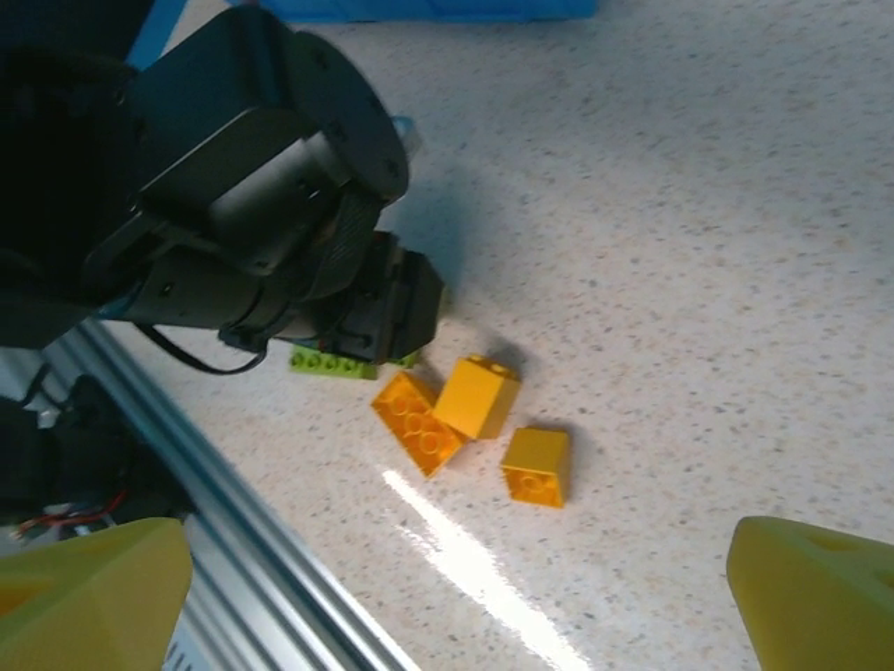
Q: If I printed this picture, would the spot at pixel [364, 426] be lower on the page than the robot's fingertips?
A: No.
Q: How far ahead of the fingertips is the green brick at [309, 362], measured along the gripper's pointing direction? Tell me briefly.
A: About 265 millimeters along the axis.
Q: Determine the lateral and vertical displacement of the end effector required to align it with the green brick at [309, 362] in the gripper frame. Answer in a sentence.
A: It's 99 millimeters to the left and 109 millimeters down.
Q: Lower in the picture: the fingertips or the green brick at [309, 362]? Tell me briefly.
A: The fingertips are lower in the picture.
